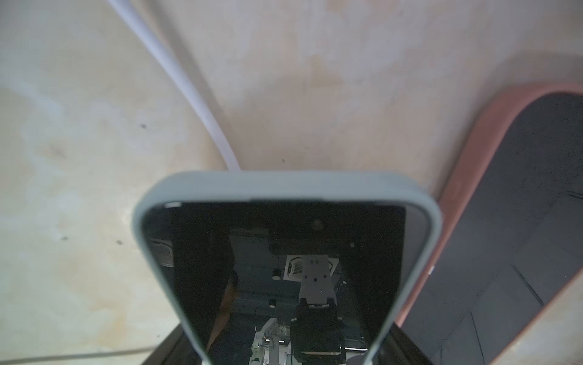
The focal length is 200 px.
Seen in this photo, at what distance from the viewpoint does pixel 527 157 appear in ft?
0.252

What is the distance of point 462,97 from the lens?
6.9 centimetres

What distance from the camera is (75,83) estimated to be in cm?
6.1

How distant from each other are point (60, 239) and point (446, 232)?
0.160 m

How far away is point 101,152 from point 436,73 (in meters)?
0.114

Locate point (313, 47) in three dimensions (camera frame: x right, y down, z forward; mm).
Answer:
(7, -40, 61)

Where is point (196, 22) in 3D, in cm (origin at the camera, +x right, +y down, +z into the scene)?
(-2.6, -4.4, 5.7)

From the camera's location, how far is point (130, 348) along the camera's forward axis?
11.7 centimetres

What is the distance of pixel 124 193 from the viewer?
0.077 metres

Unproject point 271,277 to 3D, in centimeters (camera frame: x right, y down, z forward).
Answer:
(-0.6, 3.0, 7.6)

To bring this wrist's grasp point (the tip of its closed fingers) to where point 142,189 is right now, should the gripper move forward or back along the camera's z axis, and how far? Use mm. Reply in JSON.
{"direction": "back", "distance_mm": 19}

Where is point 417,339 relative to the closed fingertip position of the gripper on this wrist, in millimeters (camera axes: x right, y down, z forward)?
(77, 31, 27)

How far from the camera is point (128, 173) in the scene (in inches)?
2.90

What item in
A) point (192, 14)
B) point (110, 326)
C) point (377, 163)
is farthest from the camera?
point (110, 326)

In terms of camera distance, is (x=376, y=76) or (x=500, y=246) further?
(x=500, y=246)

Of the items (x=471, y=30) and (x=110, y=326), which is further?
(x=110, y=326)

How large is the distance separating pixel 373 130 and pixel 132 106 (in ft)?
0.262

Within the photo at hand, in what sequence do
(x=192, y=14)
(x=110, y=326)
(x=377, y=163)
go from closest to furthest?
(x=192, y=14), (x=377, y=163), (x=110, y=326)

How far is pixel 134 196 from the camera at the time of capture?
0.078 metres

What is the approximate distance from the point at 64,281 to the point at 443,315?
7.63 inches

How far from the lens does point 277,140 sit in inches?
2.83

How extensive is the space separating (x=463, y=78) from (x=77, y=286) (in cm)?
17.6

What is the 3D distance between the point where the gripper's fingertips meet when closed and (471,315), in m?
0.109

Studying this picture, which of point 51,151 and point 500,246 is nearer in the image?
point 51,151

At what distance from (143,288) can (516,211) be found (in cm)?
17.2

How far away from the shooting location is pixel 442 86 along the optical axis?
0.067 m

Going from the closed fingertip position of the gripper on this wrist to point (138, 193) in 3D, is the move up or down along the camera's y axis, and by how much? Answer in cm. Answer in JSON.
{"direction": "up", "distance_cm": 5.0}
